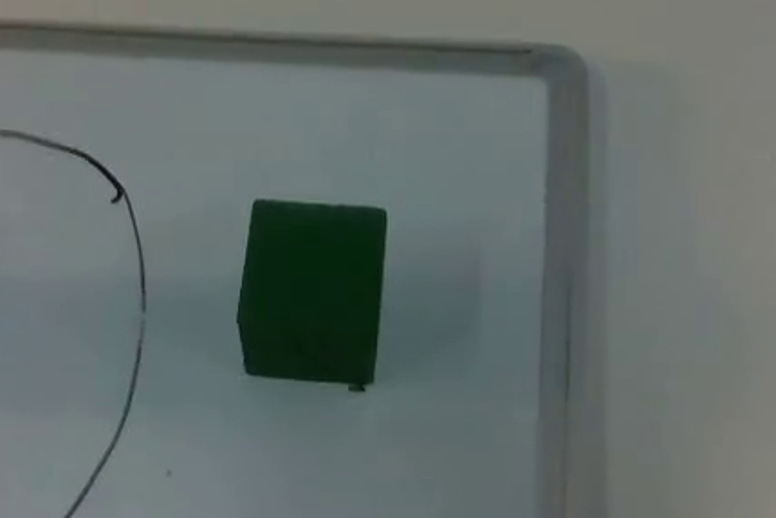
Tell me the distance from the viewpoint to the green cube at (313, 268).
approx. 38.1 centimeters
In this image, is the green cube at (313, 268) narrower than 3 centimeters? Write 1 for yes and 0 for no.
0
